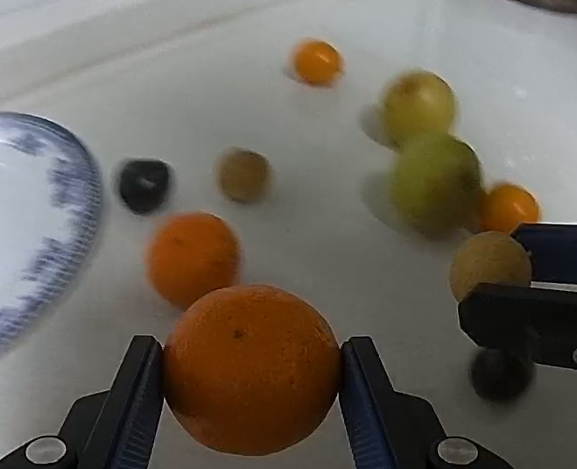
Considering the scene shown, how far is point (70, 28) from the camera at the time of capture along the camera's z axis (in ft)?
1.225

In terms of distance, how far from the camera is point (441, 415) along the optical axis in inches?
8.00

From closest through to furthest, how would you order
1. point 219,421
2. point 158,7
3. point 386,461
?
point 386,461 < point 219,421 < point 158,7

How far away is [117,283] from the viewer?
24.4 centimetres

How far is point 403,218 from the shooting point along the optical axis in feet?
0.946

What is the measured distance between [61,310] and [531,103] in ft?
1.219

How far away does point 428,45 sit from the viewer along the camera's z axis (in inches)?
18.20

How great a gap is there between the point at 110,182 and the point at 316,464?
19.6cm

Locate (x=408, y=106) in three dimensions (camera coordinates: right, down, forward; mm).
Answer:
(72, -75, 307)

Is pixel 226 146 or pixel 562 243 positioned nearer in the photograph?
pixel 562 243

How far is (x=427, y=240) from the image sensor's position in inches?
10.89

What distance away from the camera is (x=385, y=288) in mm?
251

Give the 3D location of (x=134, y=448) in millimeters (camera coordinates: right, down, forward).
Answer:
(-26, 37, 85)

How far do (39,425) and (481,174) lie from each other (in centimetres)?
23.7

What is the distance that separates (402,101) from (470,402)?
7.05 inches

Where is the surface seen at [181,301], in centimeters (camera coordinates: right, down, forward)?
(-4.5, 2.8, 22.3)

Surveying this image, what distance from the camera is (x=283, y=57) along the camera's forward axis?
0.424 metres

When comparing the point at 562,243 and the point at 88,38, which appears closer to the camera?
the point at 562,243

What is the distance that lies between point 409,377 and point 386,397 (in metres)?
0.126

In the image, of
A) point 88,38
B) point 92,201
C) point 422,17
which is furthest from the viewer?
point 422,17

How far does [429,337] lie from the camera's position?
232 mm

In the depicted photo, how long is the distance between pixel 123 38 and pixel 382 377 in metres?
0.393

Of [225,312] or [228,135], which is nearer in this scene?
[225,312]
